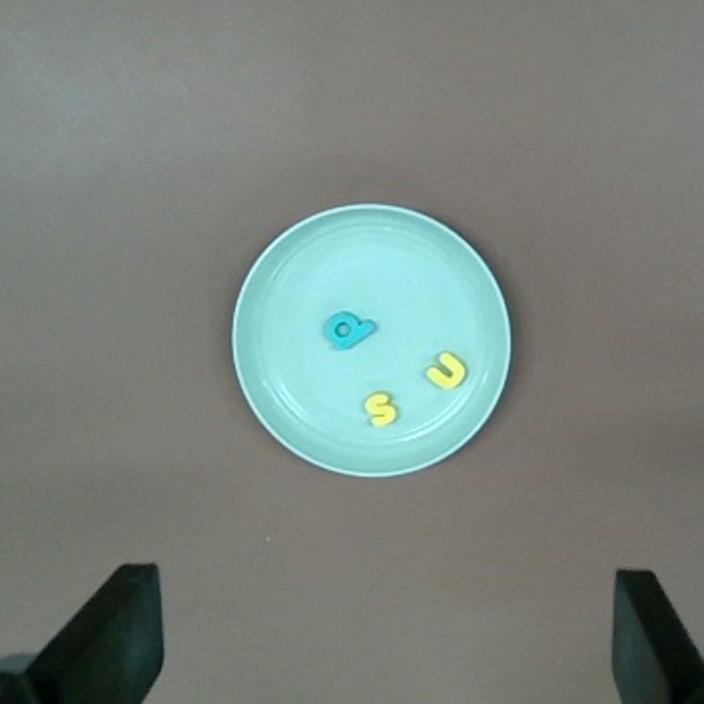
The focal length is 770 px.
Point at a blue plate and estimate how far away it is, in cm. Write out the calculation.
Pixel: (371, 332)
Endpoints: (234, 341), (509, 341)
Apparent size = 509 - 234 = 275 px
Real size ≈ 19.8 cm
Distance = focal length * real size / apparent size = 770 * 19.8 / 275 = 55.4 cm
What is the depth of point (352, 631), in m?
0.618
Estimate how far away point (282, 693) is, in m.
0.629
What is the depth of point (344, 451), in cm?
57.8
